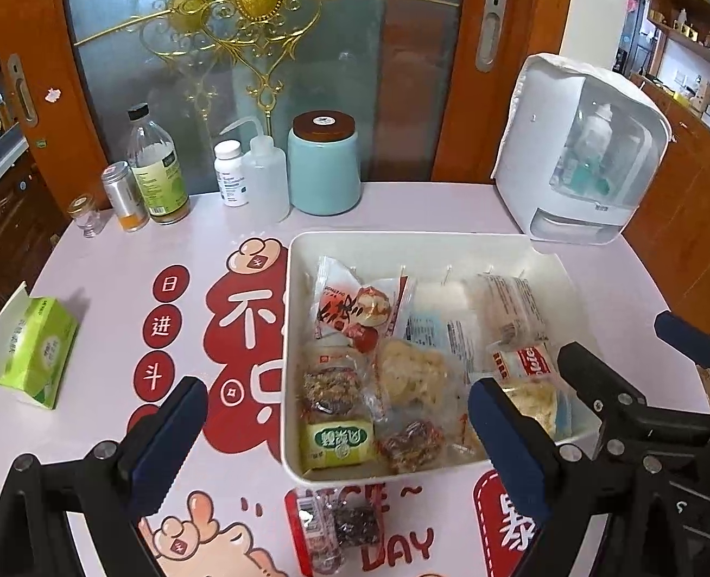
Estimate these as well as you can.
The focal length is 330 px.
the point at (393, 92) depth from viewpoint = 19 inches
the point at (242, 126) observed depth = 19 inches
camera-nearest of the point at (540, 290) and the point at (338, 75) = the point at (540, 290)
